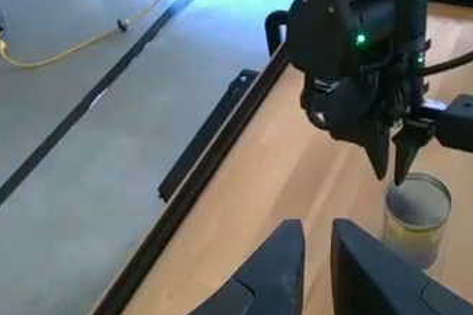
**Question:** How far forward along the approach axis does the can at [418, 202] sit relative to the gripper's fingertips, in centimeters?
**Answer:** Approx. 32.4 cm.

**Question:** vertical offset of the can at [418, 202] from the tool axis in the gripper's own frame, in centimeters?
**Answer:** 14.4 cm down.

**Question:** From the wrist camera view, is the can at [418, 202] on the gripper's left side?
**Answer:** No

